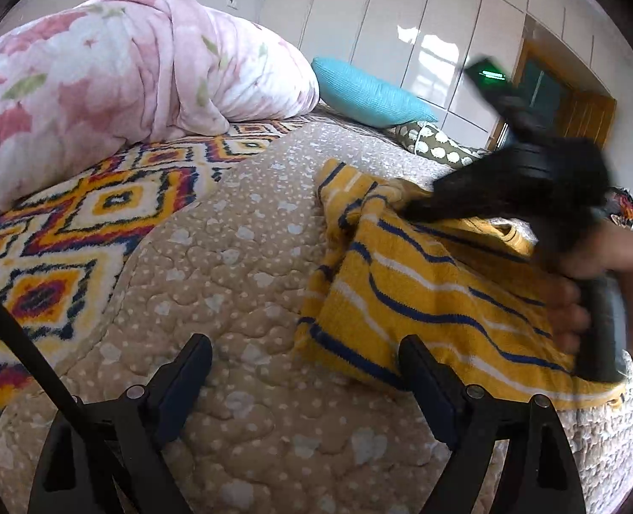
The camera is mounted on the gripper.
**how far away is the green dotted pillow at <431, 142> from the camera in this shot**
About 0.640 m.

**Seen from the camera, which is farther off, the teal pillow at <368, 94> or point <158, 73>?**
The teal pillow at <368, 94>.

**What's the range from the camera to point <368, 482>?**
About 0.072 m.

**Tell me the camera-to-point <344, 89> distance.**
About 0.627 m.

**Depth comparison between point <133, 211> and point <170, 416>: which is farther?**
Point <133, 211>.

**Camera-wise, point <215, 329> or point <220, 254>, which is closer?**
Point <215, 329>.

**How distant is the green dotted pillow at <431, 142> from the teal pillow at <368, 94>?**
About 0.228 m.

